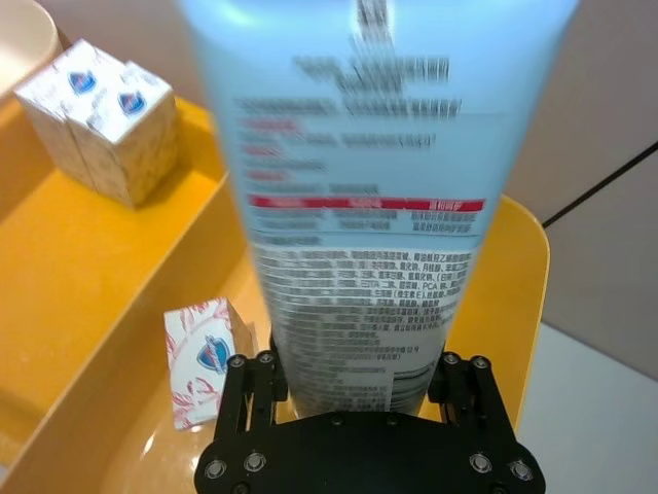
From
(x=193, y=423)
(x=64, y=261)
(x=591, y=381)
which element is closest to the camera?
(x=193, y=423)

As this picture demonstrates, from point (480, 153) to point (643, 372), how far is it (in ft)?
1.355

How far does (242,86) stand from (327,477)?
9.5 cm

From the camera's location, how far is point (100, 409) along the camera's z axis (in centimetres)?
21.1

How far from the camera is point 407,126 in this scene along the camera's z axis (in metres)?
0.067

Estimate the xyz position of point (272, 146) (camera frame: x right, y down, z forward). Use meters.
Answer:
(-0.010, -0.017, 0.070)

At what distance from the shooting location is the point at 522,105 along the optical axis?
0.067 meters

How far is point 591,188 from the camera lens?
236 mm

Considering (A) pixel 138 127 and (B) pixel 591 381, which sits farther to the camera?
(B) pixel 591 381

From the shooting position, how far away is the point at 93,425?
0.694ft

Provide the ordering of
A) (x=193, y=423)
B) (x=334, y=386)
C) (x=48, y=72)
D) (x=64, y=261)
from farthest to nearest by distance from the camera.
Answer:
(x=64, y=261) → (x=48, y=72) → (x=193, y=423) → (x=334, y=386)

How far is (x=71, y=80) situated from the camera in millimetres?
260

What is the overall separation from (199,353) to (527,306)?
19.8 centimetres

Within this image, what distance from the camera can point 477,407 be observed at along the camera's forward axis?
135mm

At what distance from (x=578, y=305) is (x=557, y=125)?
0.180 meters

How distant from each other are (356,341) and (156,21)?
28.5 cm

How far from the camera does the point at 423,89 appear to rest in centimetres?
6.3

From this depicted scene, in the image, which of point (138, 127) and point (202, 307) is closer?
point (202, 307)

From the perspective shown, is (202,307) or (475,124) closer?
(475,124)

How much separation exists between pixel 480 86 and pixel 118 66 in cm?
28.4

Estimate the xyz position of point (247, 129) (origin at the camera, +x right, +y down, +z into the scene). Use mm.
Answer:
(-14, -20, 69)

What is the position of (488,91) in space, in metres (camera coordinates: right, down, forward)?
(0.025, -0.025, 0.064)

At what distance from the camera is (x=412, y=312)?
0.096m
